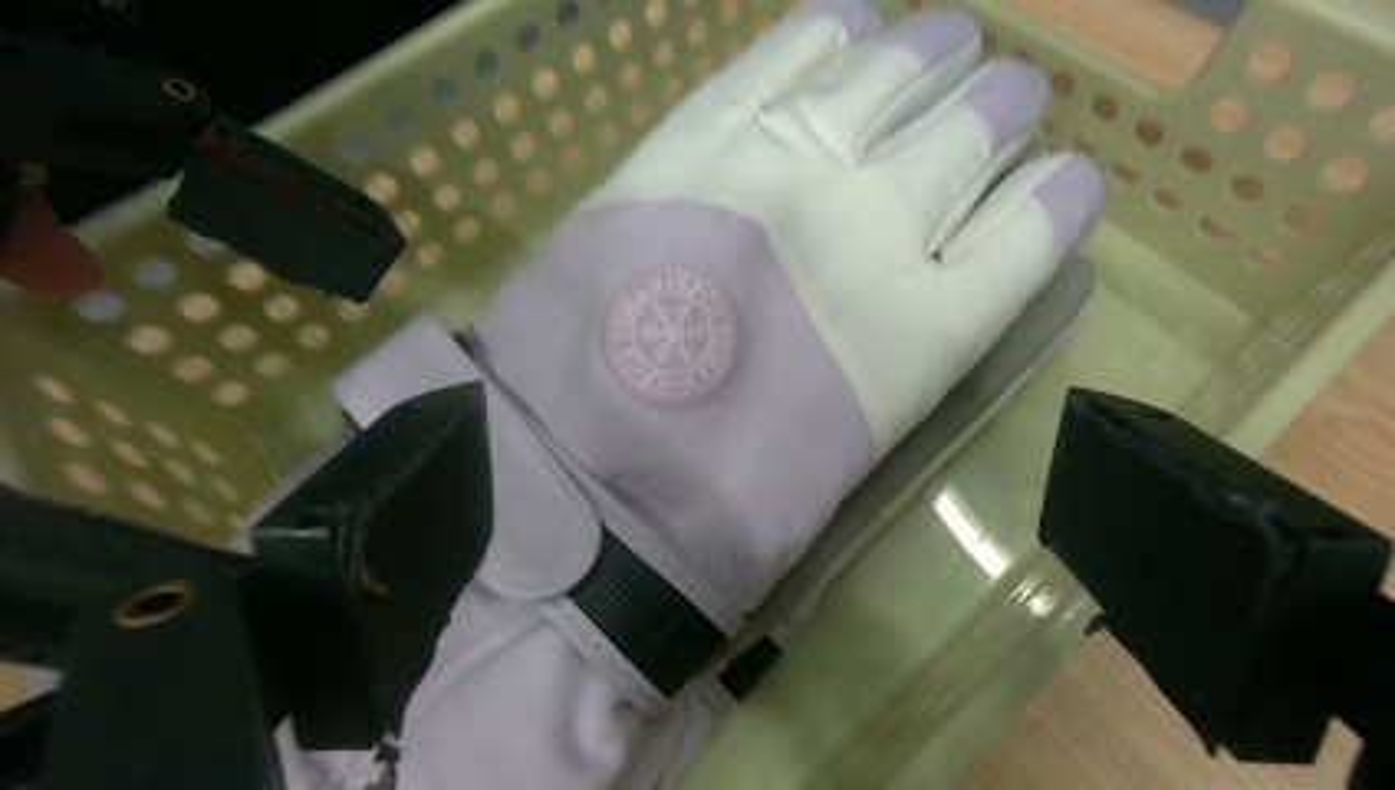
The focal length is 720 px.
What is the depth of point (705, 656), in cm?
13.6
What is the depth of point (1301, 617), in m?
0.065
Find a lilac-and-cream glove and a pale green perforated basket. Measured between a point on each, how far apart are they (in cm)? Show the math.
Lilac-and-cream glove: at (725, 330), depth ~ 15.3 cm
Pale green perforated basket: at (1153, 182), depth ~ 21.3 cm
Offset in the image plane ~ 14.1 cm
Depth offset = 21.3 - 15.3 = 6.0 cm
Straight-line distance = sqrt(offset in the image plane**2 + depth offset**2) = sqrt(14.1**2 + 6.0**2) = 15.3 cm
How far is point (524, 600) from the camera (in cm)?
13.5
